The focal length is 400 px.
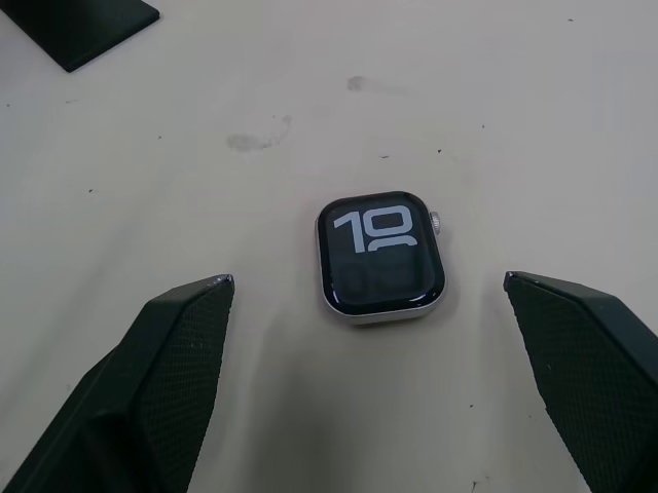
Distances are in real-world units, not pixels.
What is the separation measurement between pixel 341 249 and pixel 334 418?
48 millimetres

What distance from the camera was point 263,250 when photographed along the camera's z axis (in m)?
0.142

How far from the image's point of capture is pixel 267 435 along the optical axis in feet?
0.368

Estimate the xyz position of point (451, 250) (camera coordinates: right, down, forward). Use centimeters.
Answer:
(4.0, 0.1, 13.6)

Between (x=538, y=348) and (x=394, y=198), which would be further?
(x=394, y=198)

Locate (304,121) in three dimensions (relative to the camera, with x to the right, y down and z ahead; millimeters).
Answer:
(-11, -54, 172)

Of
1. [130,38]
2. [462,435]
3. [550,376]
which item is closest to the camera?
[550,376]

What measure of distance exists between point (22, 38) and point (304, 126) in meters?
0.186

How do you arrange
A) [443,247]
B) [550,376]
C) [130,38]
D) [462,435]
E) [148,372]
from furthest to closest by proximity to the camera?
[130,38] > [443,247] > [462,435] > [550,376] > [148,372]

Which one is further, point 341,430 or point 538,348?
point 341,430

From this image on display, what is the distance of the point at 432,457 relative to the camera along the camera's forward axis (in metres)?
0.105

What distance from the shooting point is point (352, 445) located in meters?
0.109

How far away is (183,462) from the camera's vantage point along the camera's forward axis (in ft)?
0.228

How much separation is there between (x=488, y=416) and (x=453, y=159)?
0.302ft

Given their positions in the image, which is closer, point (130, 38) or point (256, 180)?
point (256, 180)

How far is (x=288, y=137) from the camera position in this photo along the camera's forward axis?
0.169 metres

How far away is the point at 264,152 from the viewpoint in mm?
166

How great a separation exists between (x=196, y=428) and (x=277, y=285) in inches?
2.49

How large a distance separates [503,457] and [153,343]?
0.090 m

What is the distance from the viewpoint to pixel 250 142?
170 mm

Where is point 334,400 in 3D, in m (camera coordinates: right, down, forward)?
(0.001, 0.043, 0.116)

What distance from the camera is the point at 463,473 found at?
102 millimetres

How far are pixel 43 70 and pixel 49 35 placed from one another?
1.8 cm
